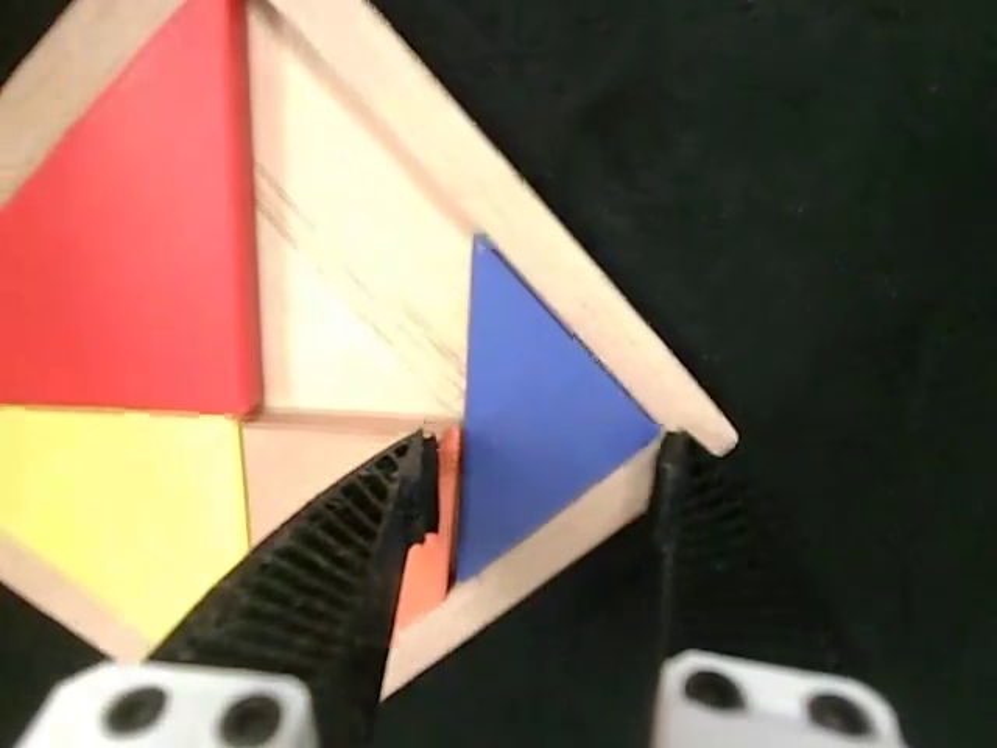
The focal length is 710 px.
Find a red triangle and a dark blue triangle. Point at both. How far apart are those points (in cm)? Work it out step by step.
Red triangle: at (142, 265), depth ≈ 11.5 cm
Dark blue triangle: at (530, 405), depth ≈ 13.0 cm
Gap across the image ≈ 6.8 cm
Depth gap = 13.0 - 11.5 = 1.5 cm
Distance = sqrt(gap across the image^2 + depth gap^2) = sqrt(6.8^2 + 1.5^2) = 7.0 cm
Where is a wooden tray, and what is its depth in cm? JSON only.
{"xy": [530, 234], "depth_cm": 12.1}
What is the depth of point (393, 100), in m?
0.112
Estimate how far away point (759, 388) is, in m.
0.137
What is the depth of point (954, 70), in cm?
12.0
